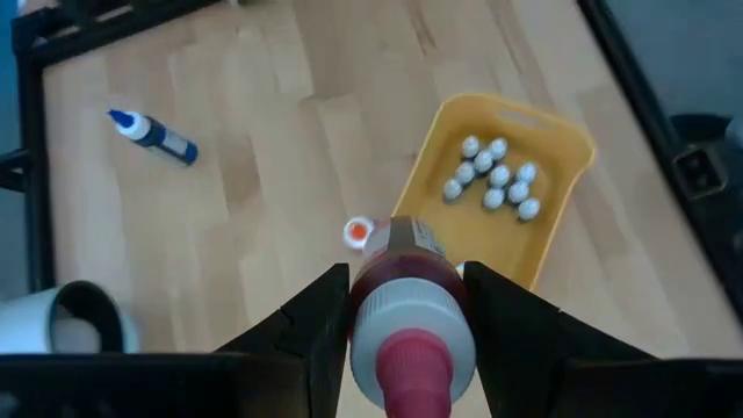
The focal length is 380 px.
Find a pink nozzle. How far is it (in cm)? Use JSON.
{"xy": [413, 358], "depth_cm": 7.1}
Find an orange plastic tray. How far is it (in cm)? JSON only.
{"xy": [485, 237], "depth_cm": 40.4}
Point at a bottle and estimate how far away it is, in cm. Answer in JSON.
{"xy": [137, 127], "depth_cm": 39.2}
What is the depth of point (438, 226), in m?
0.41
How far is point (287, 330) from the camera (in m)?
0.06
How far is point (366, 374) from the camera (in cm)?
8.0
